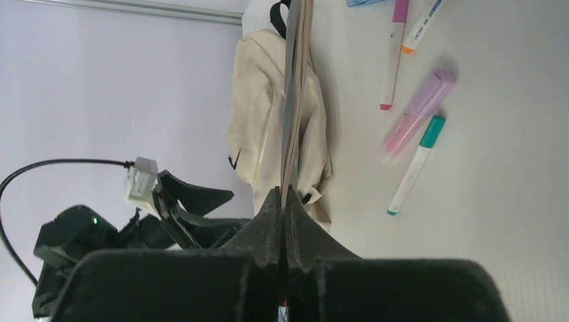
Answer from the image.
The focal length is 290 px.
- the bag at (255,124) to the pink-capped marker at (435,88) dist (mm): 341
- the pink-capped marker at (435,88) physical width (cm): 2.1
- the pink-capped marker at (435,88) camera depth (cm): 25.9
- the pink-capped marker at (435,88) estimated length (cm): 11.8
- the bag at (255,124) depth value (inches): 21.3
